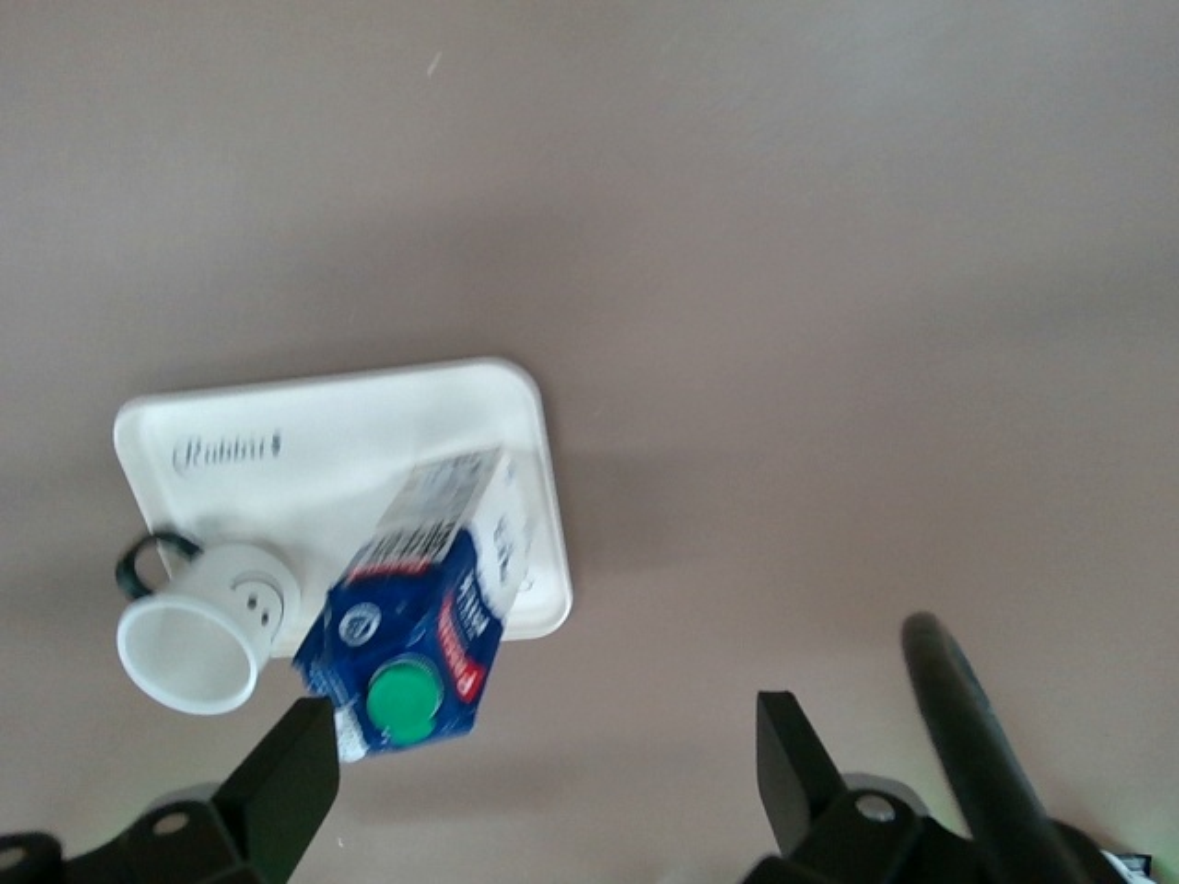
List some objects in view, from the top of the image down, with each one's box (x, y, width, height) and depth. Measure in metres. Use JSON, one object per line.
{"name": "white tray", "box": [114, 359, 457, 298], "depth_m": 0.520}
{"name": "blue milk carton", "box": [293, 449, 236, 312], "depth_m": 0.330}
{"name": "white mug", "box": [116, 530, 182, 185], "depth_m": 0.513}

